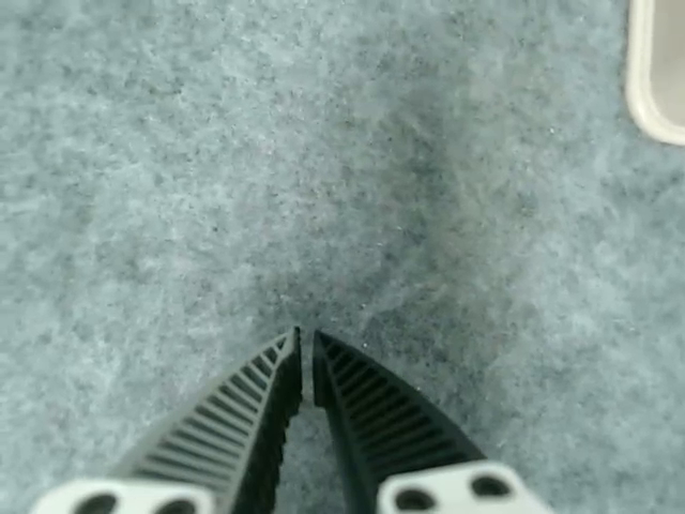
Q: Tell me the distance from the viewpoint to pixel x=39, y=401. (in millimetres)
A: Close to 143 mm.
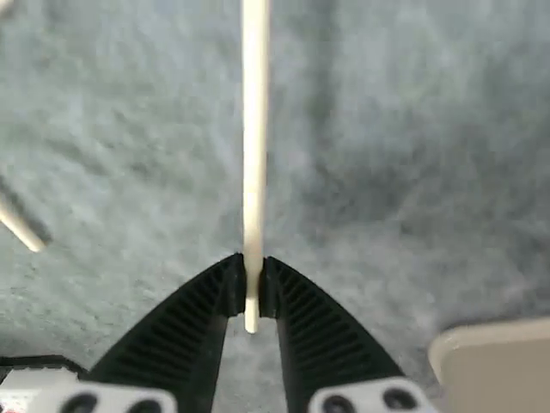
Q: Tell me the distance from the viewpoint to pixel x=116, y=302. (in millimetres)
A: Close to 190 mm.
